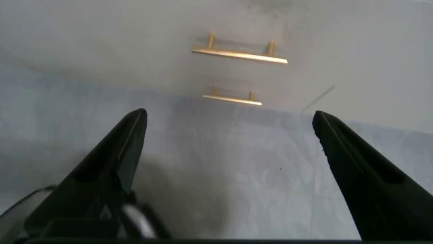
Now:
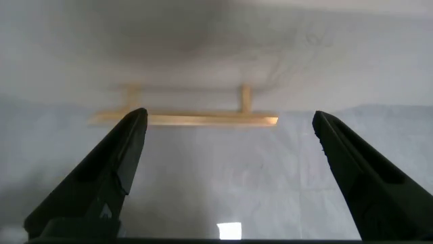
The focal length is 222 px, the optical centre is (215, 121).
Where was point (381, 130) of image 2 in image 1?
[394, 153]
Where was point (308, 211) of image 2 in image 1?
[318, 216]
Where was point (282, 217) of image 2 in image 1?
[294, 217]
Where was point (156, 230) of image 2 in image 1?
[185, 208]
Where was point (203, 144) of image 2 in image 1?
[233, 142]
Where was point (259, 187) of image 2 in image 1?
[276, 186]
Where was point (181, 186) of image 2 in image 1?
[211, 175]
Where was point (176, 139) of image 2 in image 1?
[213, 135]
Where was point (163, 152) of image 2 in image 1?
[201, 144]
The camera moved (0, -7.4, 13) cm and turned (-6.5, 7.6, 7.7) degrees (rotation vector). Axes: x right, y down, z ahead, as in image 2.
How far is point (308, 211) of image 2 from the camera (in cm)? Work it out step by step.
In image 1: (318, 216)
Lens distortion: small
Corrected for the turn = (318, 216) rotated by (6.5, -7.6, -7.7) degrees = (290, 172)
Parallax in y = 172 − 211 = -39 px
Pixels from centre = 172 − 121 = 51 px
Depth = (focal length × move down − pixels from centre × move ahead) / parallax = (222 × (-7.4) − 51 × 13) / (-39) = (-1642.8 − 663) / (-39) = -2305.8 / (-39) = 59.1 cm
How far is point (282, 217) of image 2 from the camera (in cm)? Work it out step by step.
In image 1: (294, 217)
Lens distortion: small
Corrected for the turn = (294, 217) rotated by (6.5, -7.6, -7.7) degrees = (269, 177)
Parallax in y = 177 − 217 = -40 px
Pixels from centre = 177 − 121 = 56 px
Depth = (focal length × move down − pixels from centre × move ahead) / parallax = (222 × (-7.4) − 56 × 13) / (-40) = (-1642.8 − 728) / (-40) = -2370.8 / (-40) = 59.3 cm
